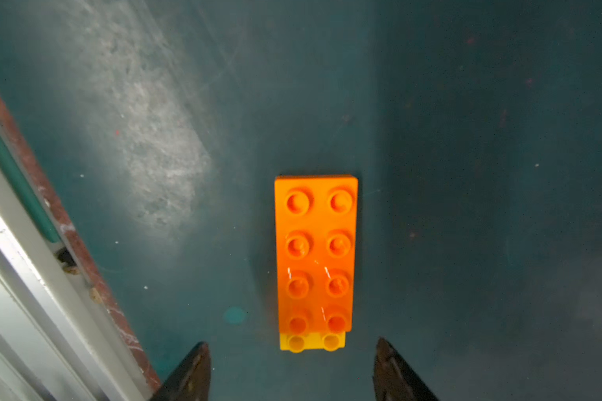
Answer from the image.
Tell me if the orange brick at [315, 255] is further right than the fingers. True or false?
True
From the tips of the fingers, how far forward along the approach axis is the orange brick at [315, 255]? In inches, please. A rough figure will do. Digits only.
1
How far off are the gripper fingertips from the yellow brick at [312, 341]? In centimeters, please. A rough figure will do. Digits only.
3
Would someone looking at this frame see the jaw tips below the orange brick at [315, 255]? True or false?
True
